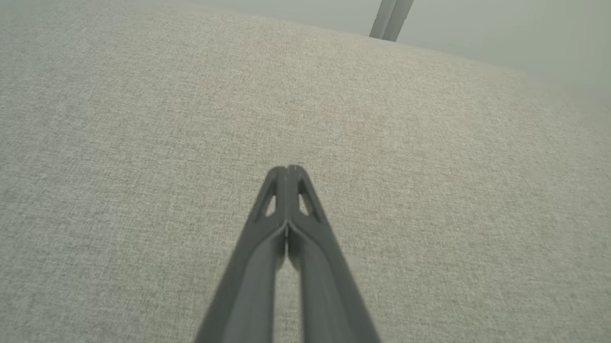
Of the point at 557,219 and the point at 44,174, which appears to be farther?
the point at 557,219

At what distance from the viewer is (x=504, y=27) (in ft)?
2.28

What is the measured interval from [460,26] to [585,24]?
270 mm

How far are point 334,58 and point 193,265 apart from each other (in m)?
0.24

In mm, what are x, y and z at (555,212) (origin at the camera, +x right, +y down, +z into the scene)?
(171, 28, 228)

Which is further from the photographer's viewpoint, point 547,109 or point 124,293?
point 547,109

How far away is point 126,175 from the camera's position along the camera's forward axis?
0.17m

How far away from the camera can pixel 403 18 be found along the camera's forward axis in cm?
67.6

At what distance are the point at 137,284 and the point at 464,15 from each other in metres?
0.77

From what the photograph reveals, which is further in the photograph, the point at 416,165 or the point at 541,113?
the point at 541,113

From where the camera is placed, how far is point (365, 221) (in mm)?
188

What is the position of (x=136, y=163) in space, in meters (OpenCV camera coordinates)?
(-0.098, -0.004, 0.176)

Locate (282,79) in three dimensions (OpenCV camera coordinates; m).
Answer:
(-0.019, -0.078, 0.265)

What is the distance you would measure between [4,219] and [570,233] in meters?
0.33

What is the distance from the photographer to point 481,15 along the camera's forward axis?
0.67 metres

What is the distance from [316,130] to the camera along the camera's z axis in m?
0.23

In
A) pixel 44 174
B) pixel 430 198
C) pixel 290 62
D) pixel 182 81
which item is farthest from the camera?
pixel 290 62

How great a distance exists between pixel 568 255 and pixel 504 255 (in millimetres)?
48

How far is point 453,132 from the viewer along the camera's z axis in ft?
0.87

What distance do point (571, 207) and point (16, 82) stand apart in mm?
404

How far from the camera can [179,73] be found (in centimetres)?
24.2

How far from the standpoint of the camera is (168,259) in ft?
0.49

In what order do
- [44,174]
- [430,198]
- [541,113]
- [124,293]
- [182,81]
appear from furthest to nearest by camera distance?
[541,113], [182,81], [430,198], [44,174], [124,293]
